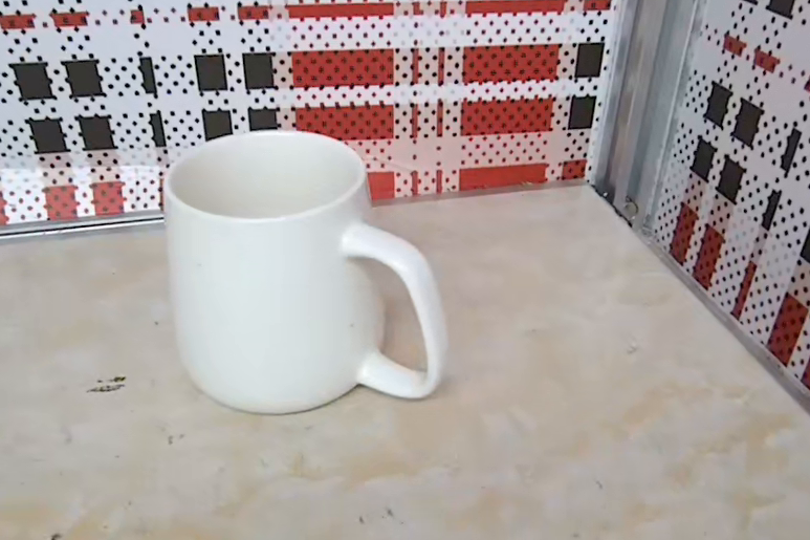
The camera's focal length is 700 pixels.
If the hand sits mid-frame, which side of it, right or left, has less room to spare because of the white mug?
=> left
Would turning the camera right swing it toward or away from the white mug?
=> away from
